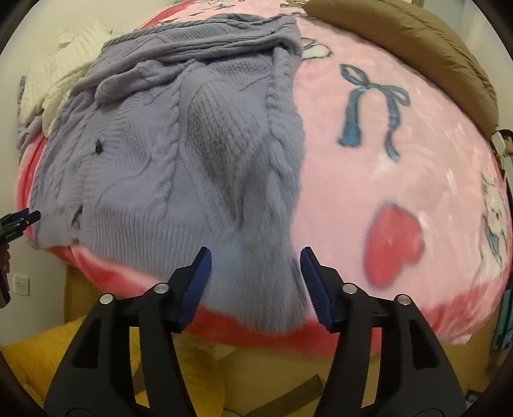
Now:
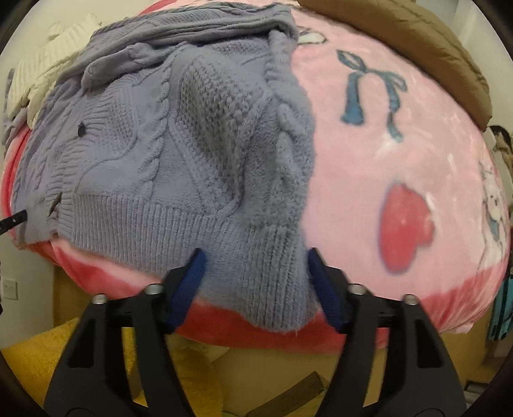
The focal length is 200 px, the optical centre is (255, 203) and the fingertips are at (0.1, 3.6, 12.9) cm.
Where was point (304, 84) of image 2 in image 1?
[304, 108]
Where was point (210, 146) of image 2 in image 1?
[216, 172]
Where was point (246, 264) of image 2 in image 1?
[243, 277]
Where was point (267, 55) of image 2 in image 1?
[270, 77]
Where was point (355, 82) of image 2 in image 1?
[355, 100]
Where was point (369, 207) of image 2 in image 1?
[356, 228]
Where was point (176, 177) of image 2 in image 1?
[187, 199]
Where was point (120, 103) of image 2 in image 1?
[133, 124]
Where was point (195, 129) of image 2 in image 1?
[203, 154]
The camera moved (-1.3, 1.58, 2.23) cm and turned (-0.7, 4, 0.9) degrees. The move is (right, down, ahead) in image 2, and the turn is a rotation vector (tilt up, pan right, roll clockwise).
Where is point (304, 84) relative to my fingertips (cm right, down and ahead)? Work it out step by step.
Match in image 1: (304, 108)
Lens distortion: too large to triangulate
Estimated depth: about 19.3 cm
Right of the camera: about 5.6 cm
Down from the camera: about -13.6 cm
From the fingertips = (right, down, depth) - fingertips = (5.6, -13.6, 19.3) - (0.1, 3.6, 12.9) = (5.5, -17.2, 6.4) cm
Between the fingers? no
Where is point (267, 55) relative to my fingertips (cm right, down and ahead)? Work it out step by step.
Match in image 1: (270, 77)
Lens distortion: too large to triangulate
Estimated depth: about 19.2 cm
Right of the camera: about 1.4 cm
Down from the camera: about -17.9 cm
From the fingertips = (right, down, depth) - fingertips = (1.4, -17.9, 19.2) - (0.1, 3.6, 12.9) = (1.3, -21.5, 6.3) cm
Between the fingers? no
